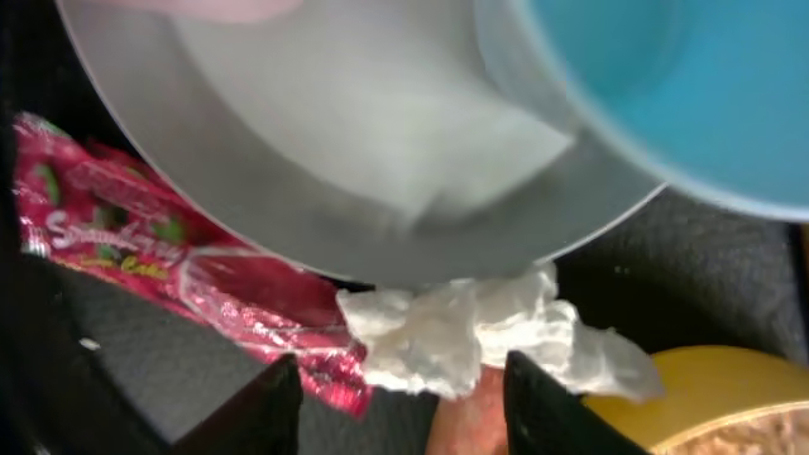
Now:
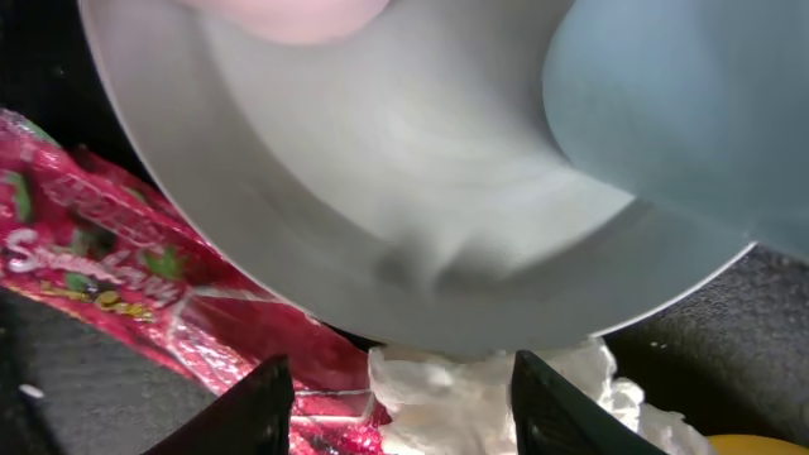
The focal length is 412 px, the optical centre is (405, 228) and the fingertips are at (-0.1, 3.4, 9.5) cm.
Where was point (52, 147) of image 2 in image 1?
[66, 140]
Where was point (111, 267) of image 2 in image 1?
[128, 236]
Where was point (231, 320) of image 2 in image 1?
[229, 273]
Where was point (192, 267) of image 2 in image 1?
[192, 231]
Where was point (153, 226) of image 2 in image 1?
[156, 200]
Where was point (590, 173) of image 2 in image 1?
[533, 116]
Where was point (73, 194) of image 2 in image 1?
[90, 178]
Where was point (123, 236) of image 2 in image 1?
[133, 210]
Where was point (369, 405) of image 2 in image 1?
[351, 337]
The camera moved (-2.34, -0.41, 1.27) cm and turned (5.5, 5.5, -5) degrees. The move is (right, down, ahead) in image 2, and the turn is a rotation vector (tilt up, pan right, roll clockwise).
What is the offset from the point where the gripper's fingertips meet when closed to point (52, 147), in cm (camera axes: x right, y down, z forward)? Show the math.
Same point in image 1: (66, 140)
Lens distortion: small
With the camera's turn undone = (66, 140) rotated by (-5.5, -5.5, 5) degrees = (10, 142)
Disparity in x = 10 - 52 = -42 px
Pixels from centre = 10 - 405 = -395 px
Depth = (focal length * move right - pixels from centre * move ahead) / disparity = (412 * (-2.34) - (-395) * 1.27) / (-42) = (-964.08 - (-501.65)) / (-42) = -462.43 / (-42) = 11.0 cm
Right of the camera: about -9.6 cm
Down from the camera: about -2.2 cm
From the fingertips = (right, down, depth) - fingertips = (-9.6, -2.2, 11.0) - (-0.1, 3.4, 9.5) = (-9.5, -5.6, 1.5) cm
Between the fingers? no
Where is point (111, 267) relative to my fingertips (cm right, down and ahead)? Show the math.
Same point in image 1: (128, 236)
Lens distortion: small
With the camera's turn undone = (128, 236) rotated by (-5.5, -5.5, 5) degrees = (64, 250)
Disparity in x = 64 - 111 = -47 px
Pixels from centre = 64 - 405 = -341 px
Depth = (focal length * move right - pixels from centre * move ahead) / disparity = (412 * (-2.34) - (-341) * 1.27) / (-47) = (-964.08 - (-433.07)) / (-47) = -531.01 / (-47) = 11.3 cm
Right of the camera = (x - centre x) * depth / focal length = (111 - 405) * 11.3 / 412 = -8.1 cm
Down from the camera = (y - centre y) * depth / focal length = (267 - 228) * 11.3 / 412 = 1.1 cm
From the fingertips = (right, down, depth) - fingertips = (-8.1, 1.1, 11.3) - (-0.1, 3.4, 9.5) = (-8.0, -2.3, 1.8) cm
Between the fingers? no
